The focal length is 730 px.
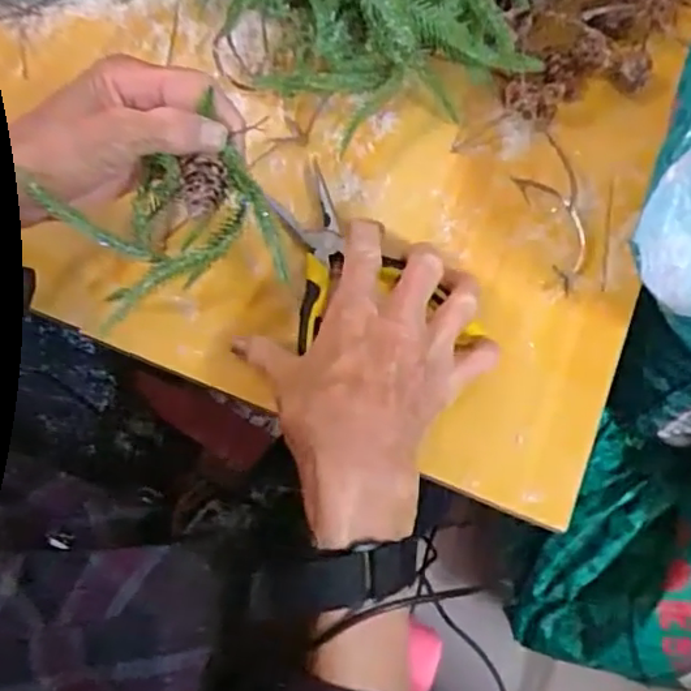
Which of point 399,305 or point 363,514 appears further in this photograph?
point 399,305

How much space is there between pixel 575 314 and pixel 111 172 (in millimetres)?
270

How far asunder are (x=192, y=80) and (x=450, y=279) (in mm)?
180

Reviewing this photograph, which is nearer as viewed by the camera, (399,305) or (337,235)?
(399,305)

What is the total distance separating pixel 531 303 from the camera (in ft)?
1.425

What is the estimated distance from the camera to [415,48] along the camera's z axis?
431 millimetres

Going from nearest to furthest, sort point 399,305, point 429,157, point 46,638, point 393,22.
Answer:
point 46,638 < point 399,305 < point 393,22 < point 429,157

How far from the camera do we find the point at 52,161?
1.118 ft

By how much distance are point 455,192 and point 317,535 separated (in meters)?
0.242

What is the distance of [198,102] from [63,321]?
0.162 metres

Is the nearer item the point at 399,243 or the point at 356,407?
the point at 356,407

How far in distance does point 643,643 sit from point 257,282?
494 mm

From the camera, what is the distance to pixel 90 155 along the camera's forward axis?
339mm

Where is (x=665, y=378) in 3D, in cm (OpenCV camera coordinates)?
(29.4, 3.1, 67.1)

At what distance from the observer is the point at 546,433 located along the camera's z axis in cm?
40.4

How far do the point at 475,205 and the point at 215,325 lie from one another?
0.176m

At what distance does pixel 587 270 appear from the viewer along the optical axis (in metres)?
0.441

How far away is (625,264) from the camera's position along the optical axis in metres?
0.446

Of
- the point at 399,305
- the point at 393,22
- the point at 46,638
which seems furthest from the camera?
the point at 393,22

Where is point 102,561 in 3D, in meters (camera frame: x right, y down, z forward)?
(-0.119, 0.105, 0.356)

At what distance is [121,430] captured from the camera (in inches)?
21.12

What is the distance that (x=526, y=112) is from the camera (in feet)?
1.508

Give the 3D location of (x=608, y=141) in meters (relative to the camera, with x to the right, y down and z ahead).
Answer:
(0.172, -0.133, 0.477)
